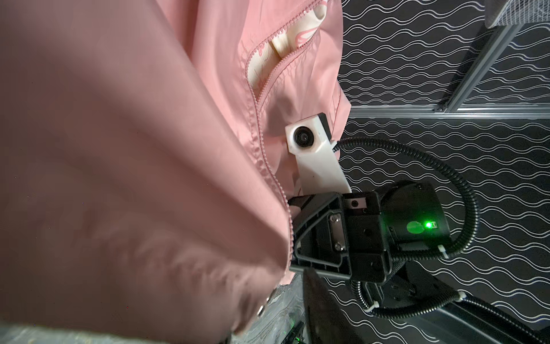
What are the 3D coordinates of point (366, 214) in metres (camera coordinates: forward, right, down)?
(0.170, 0.086, 0.043)

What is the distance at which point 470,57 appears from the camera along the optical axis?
0.543 metres

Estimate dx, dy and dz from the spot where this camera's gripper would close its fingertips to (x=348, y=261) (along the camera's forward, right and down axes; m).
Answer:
(0.058, 0.063, 0.022)

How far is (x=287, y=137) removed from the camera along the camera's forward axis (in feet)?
0.647

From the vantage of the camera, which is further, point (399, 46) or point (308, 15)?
point (399, 46)

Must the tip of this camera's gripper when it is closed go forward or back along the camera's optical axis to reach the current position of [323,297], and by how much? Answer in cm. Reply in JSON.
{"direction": "back", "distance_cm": 1.9}

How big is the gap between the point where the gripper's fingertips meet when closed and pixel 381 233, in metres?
0.113

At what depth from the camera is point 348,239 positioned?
0.165m

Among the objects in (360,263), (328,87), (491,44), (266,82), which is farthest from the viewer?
(491,44)

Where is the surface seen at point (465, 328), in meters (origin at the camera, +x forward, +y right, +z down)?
(0.221, 0.226, 0.178)

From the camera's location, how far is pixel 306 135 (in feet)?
0.625

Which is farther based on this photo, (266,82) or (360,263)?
(266,82)

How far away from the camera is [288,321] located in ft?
1.264

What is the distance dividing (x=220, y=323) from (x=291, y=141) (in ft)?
0.491

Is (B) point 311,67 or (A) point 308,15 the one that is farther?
(B) point 311,67

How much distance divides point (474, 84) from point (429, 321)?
661 mm

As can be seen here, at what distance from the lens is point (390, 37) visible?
1.792ft

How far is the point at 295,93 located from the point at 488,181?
2.572ft

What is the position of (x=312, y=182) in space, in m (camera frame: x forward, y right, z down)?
(0.200, 0.043, 0.018)

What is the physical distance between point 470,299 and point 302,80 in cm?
32.4

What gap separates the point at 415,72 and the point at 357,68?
185 millimetres

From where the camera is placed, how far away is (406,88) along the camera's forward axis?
0.697m

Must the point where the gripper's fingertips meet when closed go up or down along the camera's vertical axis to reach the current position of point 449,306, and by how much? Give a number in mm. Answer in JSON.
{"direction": "down", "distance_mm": 106}

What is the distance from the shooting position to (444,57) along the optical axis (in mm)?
566

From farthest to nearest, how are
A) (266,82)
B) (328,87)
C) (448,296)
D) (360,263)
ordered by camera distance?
(328,87), (448,296), (266,82), (360,263)

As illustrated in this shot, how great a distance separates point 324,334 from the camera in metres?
0.062

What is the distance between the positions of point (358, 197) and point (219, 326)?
0.149m
